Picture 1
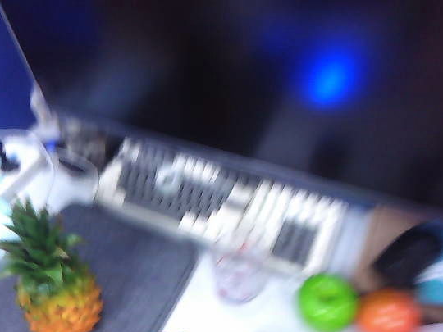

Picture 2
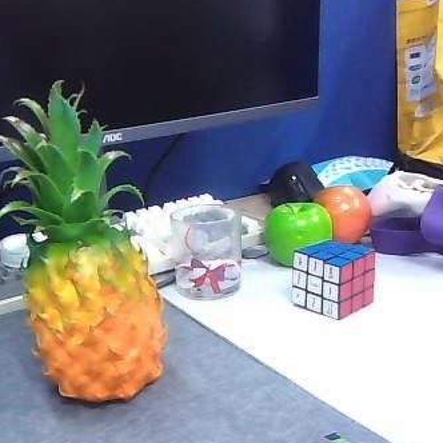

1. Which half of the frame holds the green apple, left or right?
right
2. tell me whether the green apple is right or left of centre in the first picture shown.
right
